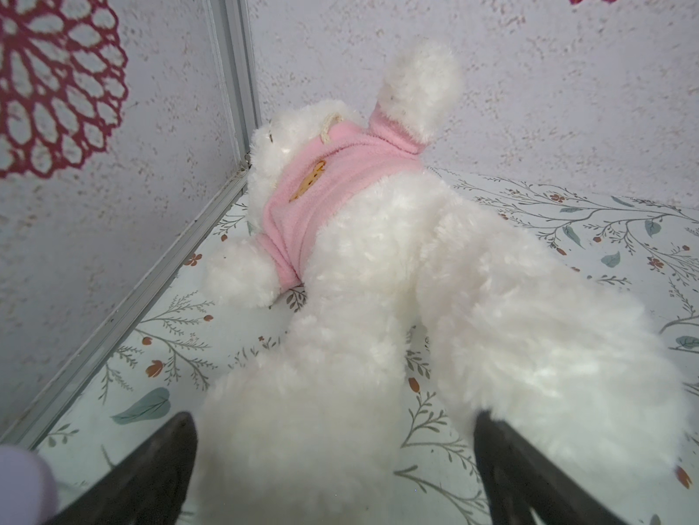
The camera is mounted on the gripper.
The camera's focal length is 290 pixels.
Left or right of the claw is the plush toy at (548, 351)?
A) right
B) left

A)

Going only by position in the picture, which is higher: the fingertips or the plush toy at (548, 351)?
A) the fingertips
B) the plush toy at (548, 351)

B)

